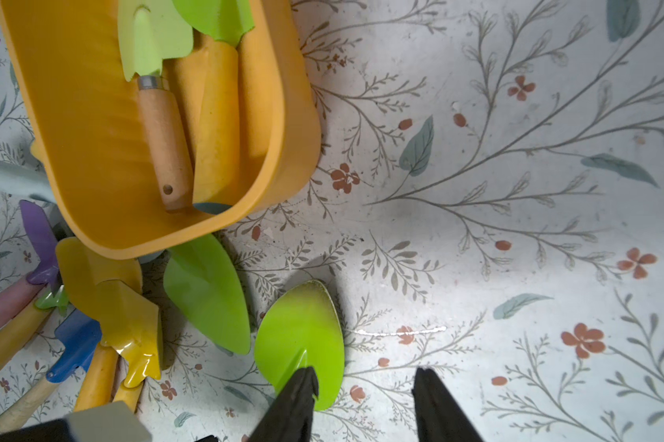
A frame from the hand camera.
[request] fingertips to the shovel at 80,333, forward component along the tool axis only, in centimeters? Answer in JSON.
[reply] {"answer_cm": 12.8}
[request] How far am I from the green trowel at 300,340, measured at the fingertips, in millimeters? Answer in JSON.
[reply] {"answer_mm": 103}
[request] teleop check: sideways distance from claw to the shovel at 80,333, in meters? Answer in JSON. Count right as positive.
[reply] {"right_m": -0.285}
